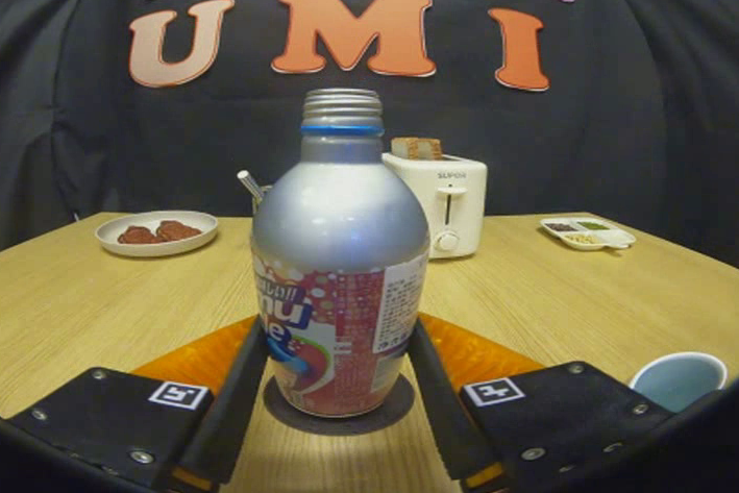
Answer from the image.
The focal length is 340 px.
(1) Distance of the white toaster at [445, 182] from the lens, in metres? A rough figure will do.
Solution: 0.42 metres
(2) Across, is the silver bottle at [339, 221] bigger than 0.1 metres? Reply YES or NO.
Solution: NO
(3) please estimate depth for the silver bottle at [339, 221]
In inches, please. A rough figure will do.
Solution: 4 inches
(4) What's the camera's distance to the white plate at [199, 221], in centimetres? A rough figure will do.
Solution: 57 centimetres
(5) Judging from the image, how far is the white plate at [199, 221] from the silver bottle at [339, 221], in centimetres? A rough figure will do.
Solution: 52 centimetres
